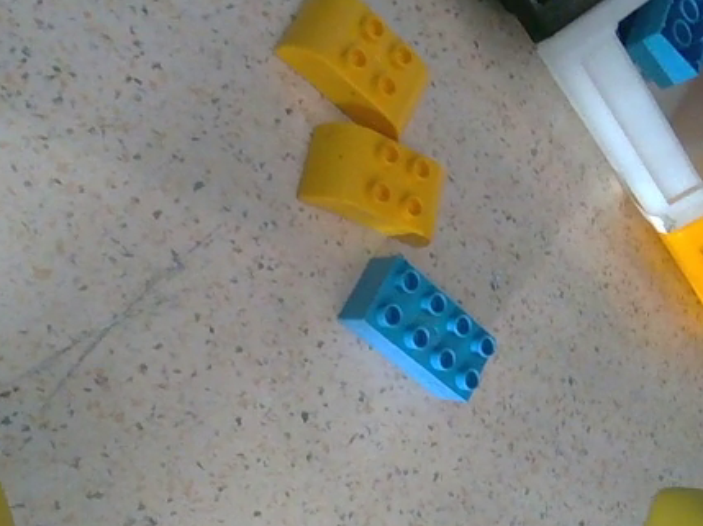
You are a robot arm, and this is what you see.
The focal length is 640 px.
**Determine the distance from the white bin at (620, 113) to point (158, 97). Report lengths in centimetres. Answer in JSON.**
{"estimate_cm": 21.0}

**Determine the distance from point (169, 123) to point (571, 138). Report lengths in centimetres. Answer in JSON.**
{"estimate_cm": 21.6}

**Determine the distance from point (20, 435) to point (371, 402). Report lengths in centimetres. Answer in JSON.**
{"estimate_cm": 13.3}

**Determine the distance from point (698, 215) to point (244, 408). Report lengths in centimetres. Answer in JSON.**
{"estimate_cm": 24.5}

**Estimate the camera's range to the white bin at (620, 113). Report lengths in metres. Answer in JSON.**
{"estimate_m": 0.305}

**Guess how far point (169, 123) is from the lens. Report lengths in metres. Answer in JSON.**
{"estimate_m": 0.225}

